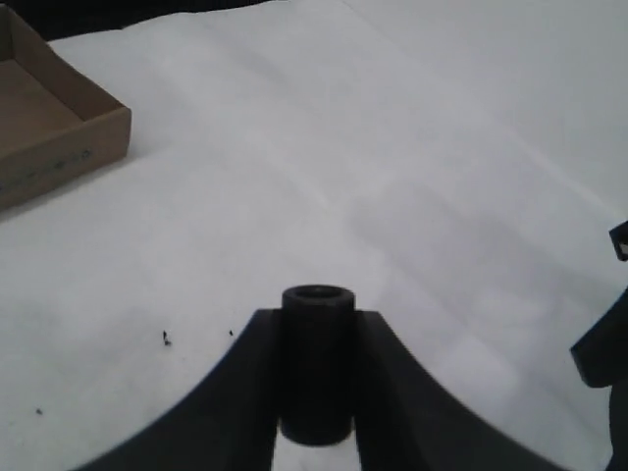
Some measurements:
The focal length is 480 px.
Prompt: Depth of the point at (x=314, y=365) from the viewer? I need it in centimeters.
Response: 10.6 centimeters

Prompt: which of the point at (x=227, y=63) and the point at (x=375, y=219) does the camera see from farther away
Response: the point at (x=227, y=63)

Prompt: Tell me the distance from the viewpoint to the point at (x=605, y=417). I need it in centimeters.
Response: 40.4 centimeters

Prompt: is the point at (x=178, y=63) more distant from the lens than the point at (x=63, y=67)
Yes or no?
Response: yes

Prompt: I need to know if the point at (x=9, y=235) is closer than 60 centimeters to the camera. Yes or no?
Response: yes

